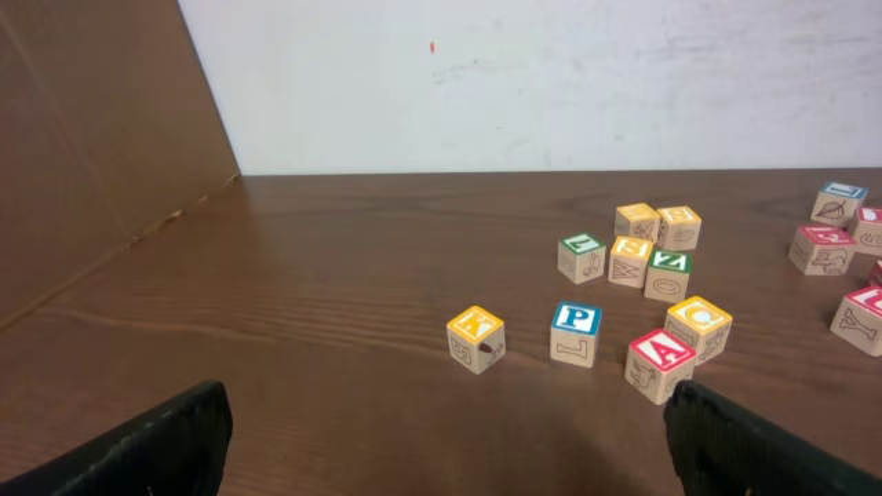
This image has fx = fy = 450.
If the camera pans right, will the blue-lettered cube at (576, 317) drift toward the middle of the frame?
yes
To tow the block at (659, 365) further from the centre of the photo, which side of it should the rope be tied to, right or left?
right
Sorting the image centre and the blue-lettered cube at (576, 317) by x ascending, which comes first, the object or the centre?
the centre
